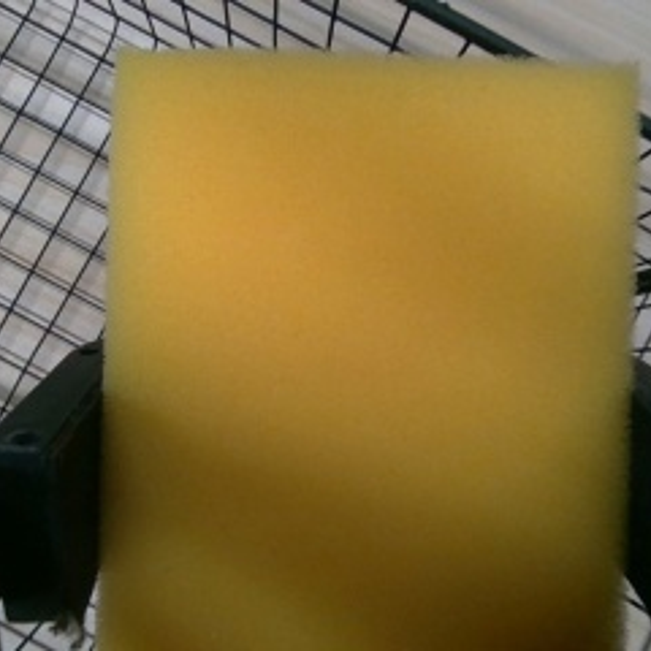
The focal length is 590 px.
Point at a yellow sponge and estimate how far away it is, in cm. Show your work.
Position in the image: (370, 264)
Endpoints: (108, 349), (628, 365)
Size in pixels = √((628 - 108)² + (365 - 349)²) = 520 px
Physical size ≈ 6.5 cm
Distance from the camera = focal length × physical size / size in pixels = 590 × 6.5 / 520 = 7.4 cm
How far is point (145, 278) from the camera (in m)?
0.073
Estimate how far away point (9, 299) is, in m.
0.172
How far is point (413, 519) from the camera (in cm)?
7.3
